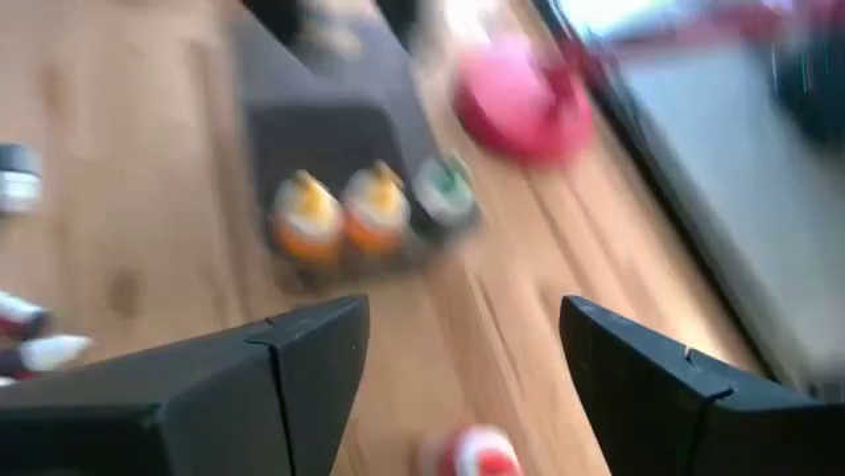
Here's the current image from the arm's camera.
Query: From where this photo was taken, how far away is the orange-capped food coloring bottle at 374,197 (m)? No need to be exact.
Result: 0.24 meters
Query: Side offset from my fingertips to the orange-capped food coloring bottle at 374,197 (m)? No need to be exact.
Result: 0.04 meters left
